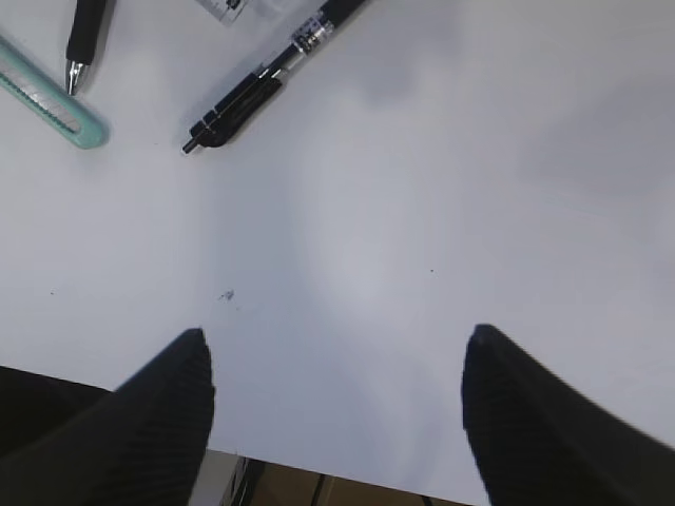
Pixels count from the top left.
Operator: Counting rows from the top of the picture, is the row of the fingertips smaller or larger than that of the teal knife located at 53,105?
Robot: larger
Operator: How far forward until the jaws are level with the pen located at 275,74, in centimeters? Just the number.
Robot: 15.6
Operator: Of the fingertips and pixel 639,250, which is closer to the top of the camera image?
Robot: pixel 639,250
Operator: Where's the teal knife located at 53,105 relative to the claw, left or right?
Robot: left
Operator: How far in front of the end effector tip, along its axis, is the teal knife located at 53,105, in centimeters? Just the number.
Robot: 15.7
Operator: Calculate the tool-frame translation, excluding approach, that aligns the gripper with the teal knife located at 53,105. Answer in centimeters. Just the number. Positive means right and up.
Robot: [-13.2, 2.6]
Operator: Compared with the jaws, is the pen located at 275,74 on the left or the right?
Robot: left
